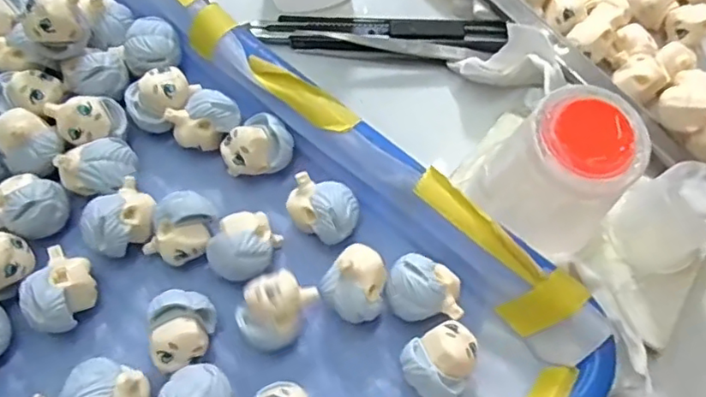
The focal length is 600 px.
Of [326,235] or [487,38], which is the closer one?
[326,235]

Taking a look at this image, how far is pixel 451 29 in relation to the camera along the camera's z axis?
0.927 ft

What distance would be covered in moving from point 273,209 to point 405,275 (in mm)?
64

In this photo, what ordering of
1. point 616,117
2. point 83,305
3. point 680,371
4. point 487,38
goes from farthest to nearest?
point 487,38 → point 680,371 → point 83,305 → point 616,117

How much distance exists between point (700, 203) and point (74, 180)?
0.769 feet

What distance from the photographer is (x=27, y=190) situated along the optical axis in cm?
22.1

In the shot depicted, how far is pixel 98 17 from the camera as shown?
25.6cm

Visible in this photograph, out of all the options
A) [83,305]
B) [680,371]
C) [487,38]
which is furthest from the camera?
[487,38]

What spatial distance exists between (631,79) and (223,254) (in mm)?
195

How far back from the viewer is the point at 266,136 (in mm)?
240

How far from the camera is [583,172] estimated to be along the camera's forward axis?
191 millimetres

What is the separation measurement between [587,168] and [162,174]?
16.6 centimetres

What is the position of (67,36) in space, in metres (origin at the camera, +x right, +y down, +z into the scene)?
(-0.114, -0.065, 0.240)

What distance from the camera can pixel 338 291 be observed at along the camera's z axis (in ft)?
0.708

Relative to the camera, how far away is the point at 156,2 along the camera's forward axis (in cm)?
26.1

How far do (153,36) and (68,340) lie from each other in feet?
0.417

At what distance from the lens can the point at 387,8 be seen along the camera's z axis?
0.983ft

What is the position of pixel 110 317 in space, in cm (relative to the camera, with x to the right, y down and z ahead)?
(-9.2, 4.5, 22.7)

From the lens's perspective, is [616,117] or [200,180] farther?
[200,180]

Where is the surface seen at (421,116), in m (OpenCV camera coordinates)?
(0.032, -0.038, 0.280)

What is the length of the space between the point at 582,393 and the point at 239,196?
149mm

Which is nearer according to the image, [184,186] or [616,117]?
[616,117]

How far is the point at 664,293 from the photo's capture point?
0.240 metres
